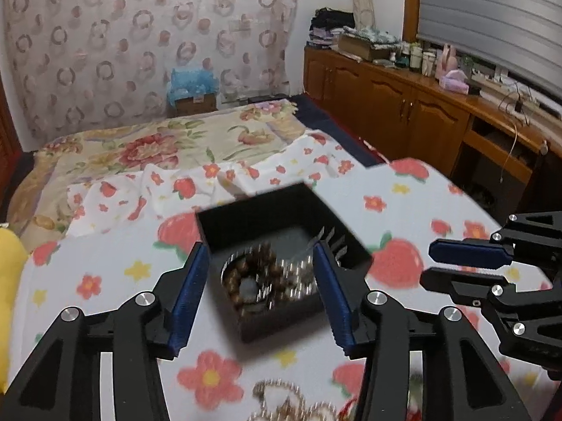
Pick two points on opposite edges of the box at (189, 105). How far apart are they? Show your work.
True span ≈ 31.7 cm
Edges: (172, 109), (216, 101)
Apparent span = sqrt((216 - 172)^2 + (109 - 101)^2) = 45 px
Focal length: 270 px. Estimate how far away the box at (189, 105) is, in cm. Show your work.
Distance = focal length * true span / apparent span = 270 * 31.7 / 45 = 190.2 cm
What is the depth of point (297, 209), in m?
0.311
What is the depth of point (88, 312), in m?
0.214
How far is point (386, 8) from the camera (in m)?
1.585
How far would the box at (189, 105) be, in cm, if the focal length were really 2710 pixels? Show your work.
Distance = focal length * true span / apparent span = 2710 * 31.7 / 45 = 1909.0 cm
